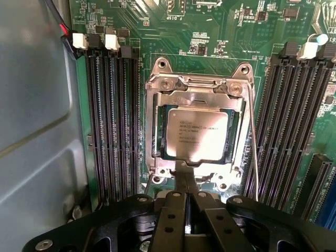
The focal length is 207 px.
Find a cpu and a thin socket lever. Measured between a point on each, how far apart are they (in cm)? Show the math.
Cpu: at (198, 134), depth ≈ 15.0 cm
Thin socket lever: at (255, 159), depth ≈ 15.8 cm
Offset across the image ≈ 4.9 cm
Depth offset = 15.8 - 15.0 = 0.8 cm
Distance = sqrt(offset across the image^2 + depth offset^2) = sqrt(4.9^2 + 0.8^2) = 5.0 cm
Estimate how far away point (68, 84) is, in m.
0.146
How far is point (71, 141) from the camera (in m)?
0.158
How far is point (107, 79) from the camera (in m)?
0.145
